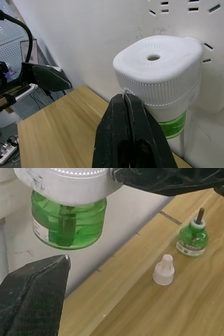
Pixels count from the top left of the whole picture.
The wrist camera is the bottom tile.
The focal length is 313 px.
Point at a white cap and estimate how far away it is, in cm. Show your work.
Location: (163, 270)
Edge pixels: (160, 285), (168, 254)
Size in the image = sqrt((168 - 160)^2 + (285 - 254)^2) = 32 px
Real size ≈ 4.2 cm
Depth = focal length * real size / size in the image = 313 * 4.2 / 32 = 41.1 cm
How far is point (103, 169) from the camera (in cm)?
14.4
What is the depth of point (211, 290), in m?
0.41
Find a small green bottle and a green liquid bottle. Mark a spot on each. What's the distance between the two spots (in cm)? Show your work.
Small green bottle: at (192, 236), depth ≈ 44.8 cm
Green liquid bottle: at (67, 218), depth ≈ 16.9 cm
Gap across the image ≈ 10.5 cm
Depth gap = 44.8 - 16.9 = 27.9 cm
Straight-line distance = sqrt(gap across the image^2 + depth gap^2) = sqrt(10.5^2 + 27.9^2) = 29.8 cm
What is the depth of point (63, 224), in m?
0.17
